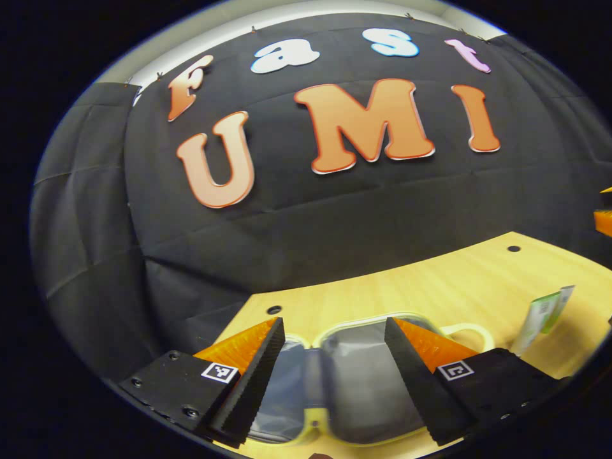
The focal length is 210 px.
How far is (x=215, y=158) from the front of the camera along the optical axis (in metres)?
0.614

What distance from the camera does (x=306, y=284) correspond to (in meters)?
0.745

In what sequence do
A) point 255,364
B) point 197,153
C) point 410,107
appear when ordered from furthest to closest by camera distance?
point 197,153 → point 410,107 → point 255,364

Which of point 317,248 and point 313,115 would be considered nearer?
point 313,115

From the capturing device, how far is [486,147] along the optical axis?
17.26 inches

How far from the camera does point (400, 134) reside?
19.54 inches

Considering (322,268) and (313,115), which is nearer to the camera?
(313,115)

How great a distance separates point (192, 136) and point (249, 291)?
2.372ft

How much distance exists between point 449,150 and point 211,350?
0.748 metres

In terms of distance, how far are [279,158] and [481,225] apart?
30.12 inches

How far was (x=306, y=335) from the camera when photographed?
18.64 inches

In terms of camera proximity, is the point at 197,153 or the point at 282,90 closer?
the point at 282,90

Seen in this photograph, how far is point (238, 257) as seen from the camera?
729 millimetres

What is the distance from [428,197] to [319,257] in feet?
1.424

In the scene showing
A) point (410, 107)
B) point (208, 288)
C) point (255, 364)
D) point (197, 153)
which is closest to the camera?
point (255, 364)

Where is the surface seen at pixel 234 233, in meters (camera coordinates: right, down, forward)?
(-0.256, 0.015, 0.697)

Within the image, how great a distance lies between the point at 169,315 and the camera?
0.696 metres

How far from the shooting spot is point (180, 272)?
751 mm

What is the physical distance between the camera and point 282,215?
0.650m

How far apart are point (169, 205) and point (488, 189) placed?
1219 millimetres

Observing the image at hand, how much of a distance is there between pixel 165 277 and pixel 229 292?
315mm

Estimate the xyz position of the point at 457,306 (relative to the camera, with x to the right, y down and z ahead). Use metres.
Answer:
(0.365, 0.218, 0.365)

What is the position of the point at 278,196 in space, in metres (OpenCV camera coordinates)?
(-0.088, -0.116, 0.628)
